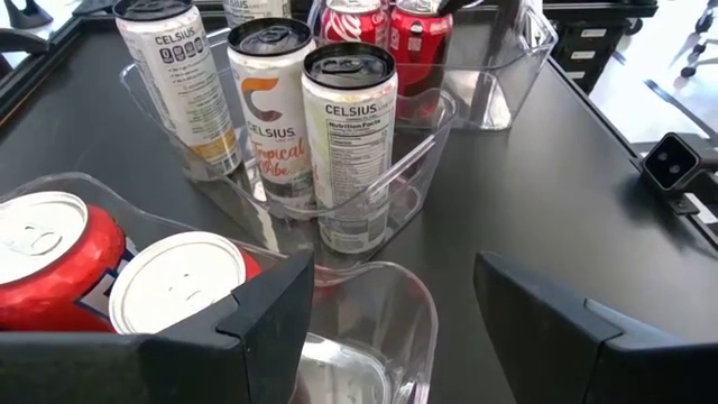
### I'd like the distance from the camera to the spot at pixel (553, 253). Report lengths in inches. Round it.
It's 13 in away.

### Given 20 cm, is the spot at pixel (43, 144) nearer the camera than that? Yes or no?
no

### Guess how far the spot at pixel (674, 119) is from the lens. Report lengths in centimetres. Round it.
200 cm.

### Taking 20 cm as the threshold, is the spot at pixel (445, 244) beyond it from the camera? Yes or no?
yes

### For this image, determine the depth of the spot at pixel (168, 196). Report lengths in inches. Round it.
14 in, roughly.

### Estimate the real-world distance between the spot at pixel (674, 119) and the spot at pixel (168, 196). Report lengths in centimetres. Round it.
They're about 258 cm apart.

